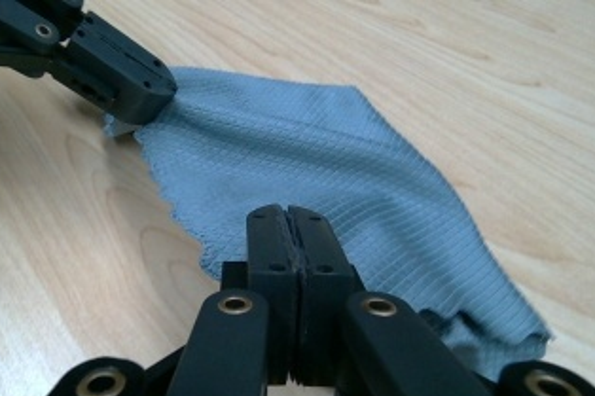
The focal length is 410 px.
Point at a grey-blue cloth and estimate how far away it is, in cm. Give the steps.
Pixel: (256, 143)
Edges: (141, 129), (491, 258)
Span in the image = √((491 − 141)² + (258 − 129)²) = 373 px
True span ≈ 15.0 cm
Depth = focal length × true span ÷ span in the image = 410 × 15.0 ÷ 373 = 16.5 cm
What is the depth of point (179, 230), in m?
0.179
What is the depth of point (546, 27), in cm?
26.5
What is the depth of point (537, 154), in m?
0.203
